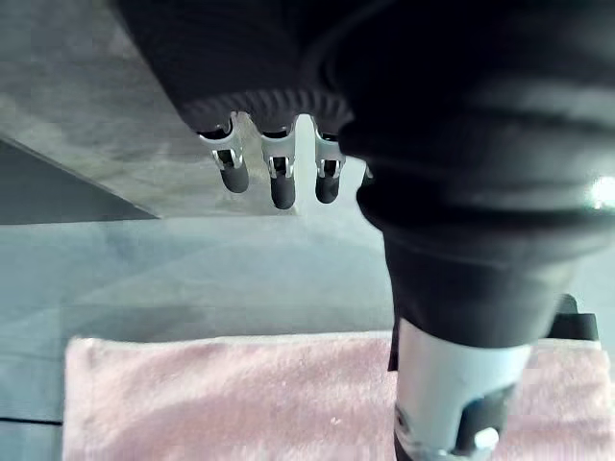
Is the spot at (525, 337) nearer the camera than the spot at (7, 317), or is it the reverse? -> The spot at (525, 337).
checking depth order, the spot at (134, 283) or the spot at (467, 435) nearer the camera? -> The spot at (467, 435).
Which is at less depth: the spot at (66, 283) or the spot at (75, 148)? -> The spot at (75, 148).
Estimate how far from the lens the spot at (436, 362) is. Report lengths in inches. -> About 2.6 in.
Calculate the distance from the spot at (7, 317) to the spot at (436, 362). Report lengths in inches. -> About 16.0 in.
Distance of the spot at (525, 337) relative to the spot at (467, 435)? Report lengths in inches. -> About 1.2 in.
